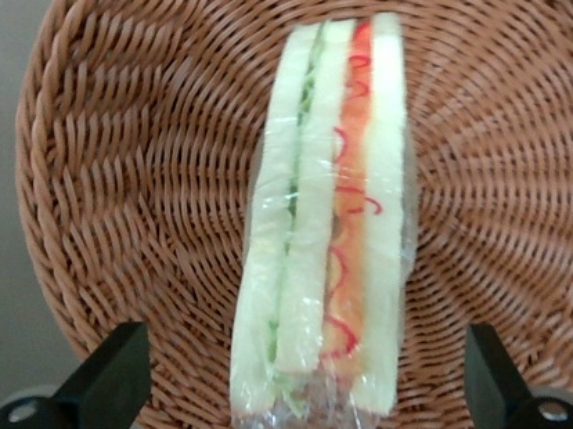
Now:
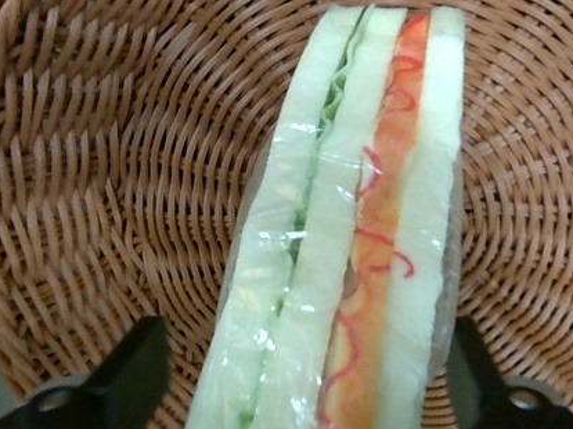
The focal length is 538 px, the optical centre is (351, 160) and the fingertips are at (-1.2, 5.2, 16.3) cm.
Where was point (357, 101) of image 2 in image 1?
[325, 95]
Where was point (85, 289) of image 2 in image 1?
[135, 285]
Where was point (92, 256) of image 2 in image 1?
[136, 258]
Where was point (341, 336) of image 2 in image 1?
[334, 261]
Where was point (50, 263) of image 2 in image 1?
[105, 266]
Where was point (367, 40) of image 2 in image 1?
[327, 48]
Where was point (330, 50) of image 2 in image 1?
[299, 60]
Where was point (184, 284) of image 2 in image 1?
[214, 270]
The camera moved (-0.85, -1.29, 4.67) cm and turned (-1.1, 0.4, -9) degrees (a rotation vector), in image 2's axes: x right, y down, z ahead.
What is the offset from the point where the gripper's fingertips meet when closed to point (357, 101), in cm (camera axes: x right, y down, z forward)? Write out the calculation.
In image 1: (325, 95)
Lens distortion: small
Corrected for the turn = (325, 95) rotated by (1.1, -0.4, 9) degrees = (333, 81)
Disparity in x = 333 - 357 = -24 px
Pixels from centre = 333 - 351 = -18 px
Depth = (focal length × move right - pixels from centre × move ahead) / disparity = (538 × (-0.85) - (-18) × 4.67) / (-24) = (-457.3 - (-84.06)) / (-24) = -373.24 / (-24) = 15.6 cm
Right of the camera = (x - centre x) × depth / focal length = (357 - 351) × 15.6 / 538 = 0.2 cm
Down from the camera = (y - centre y) × depth / focal length = (101 - 160) × 15.6 / 538 = -1.7 cm
From the fingertips = (right, down, depth) - fingertips = (0.2, -1.7, 15.6) - (-1.2, 5.2, 16.3) = (1.4, -6.9, -0.7) cm
Between the fingers? no
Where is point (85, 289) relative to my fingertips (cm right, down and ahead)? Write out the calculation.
In image 1: (135, 285)
Lens distortion: small
Corrected for the turn = (135, 285) rotated by (1.1, -0.4, 9) degrees = (115, 239)
Disparity in y = 239 - 289 = -50 px
Pixels from centre = 239 - 160 = 79 px
Depth = (focal length × move down - pixels from centre × move ahead) / disparity = (538 × (-1.29) - 79 × 4.67) / (-50) = (-694.02 - 368.93) / (-50) = -1062.95 / (-50) = 21.3 cm
Right of the camera = (x - centre x) × depth / focal length = (85 - 351) × 21.3 / 538 = -10.5 cm
Down from the camera = (y - centre y) × depth / focal length = (289 - 160) × 21.3 / 538 = 5.1 cm
From the fingertips = (right, down, depth) - fingertips = (-10.5, 5.1, 21.3) - (-1.2, 5.2, 16.3) = (-9.3, -0.1, 5.0) cm
Between the fingers? no
